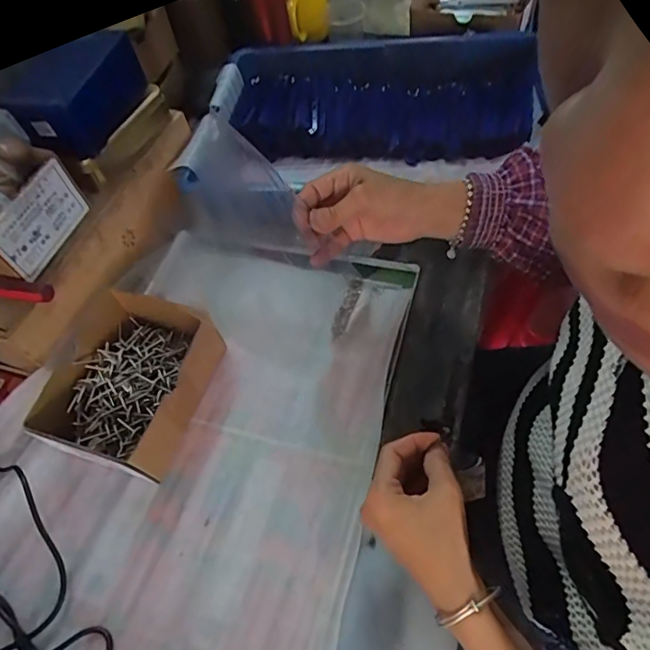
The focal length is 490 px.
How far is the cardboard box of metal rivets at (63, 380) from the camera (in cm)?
48.4
